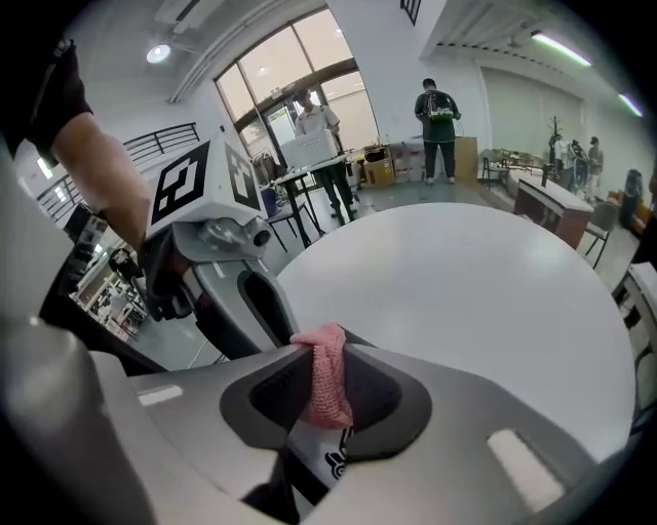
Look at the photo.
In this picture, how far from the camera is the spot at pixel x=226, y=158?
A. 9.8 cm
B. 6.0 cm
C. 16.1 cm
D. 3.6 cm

A

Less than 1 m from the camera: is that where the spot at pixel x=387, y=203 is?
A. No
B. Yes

A

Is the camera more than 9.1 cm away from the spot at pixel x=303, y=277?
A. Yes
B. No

A

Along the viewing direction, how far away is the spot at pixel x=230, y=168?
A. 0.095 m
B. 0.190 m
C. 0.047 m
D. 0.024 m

A

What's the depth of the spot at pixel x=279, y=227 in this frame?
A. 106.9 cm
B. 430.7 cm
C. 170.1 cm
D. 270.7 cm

D

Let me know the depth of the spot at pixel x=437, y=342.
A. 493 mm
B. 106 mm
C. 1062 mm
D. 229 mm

B

